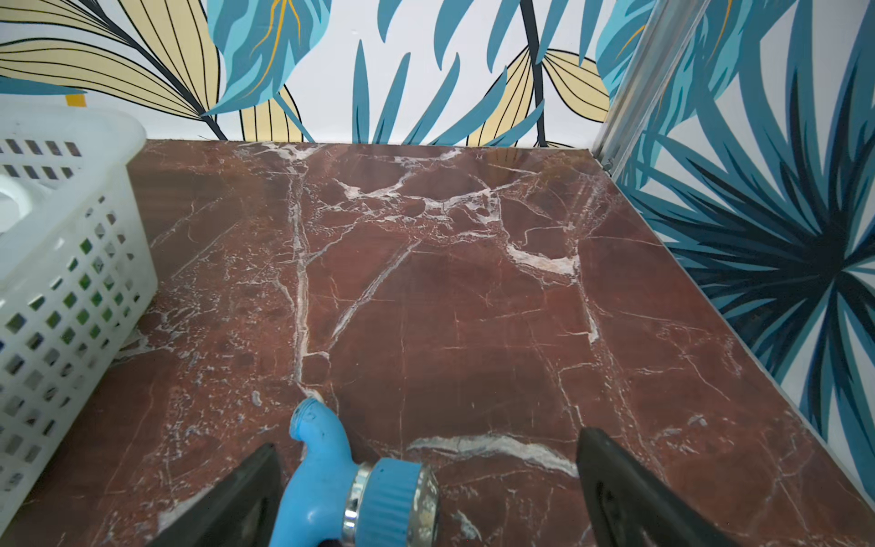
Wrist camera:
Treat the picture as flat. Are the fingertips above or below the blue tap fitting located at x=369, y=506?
above
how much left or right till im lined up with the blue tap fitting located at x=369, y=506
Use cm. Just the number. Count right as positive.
-2.6
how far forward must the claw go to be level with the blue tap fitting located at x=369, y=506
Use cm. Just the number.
1.0
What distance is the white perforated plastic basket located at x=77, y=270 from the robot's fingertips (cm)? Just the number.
18.1
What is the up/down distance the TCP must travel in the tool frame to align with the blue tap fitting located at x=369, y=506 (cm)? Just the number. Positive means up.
-5.1
